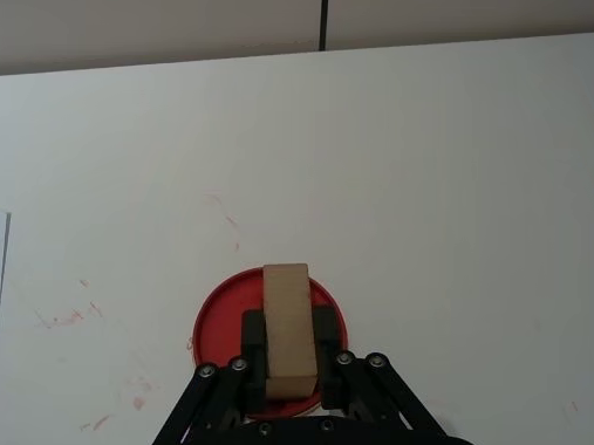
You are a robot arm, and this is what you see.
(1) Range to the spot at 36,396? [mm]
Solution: It's about 192 millimetres away.
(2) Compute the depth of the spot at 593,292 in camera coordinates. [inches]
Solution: That's 8.7 inches.
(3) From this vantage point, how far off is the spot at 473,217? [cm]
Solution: It's about 23.8 centimetres away.
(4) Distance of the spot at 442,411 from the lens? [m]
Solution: I'd estimate 0.195 metres.
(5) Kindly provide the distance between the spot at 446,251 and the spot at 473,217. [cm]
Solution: About 2.5 centimetres apart.
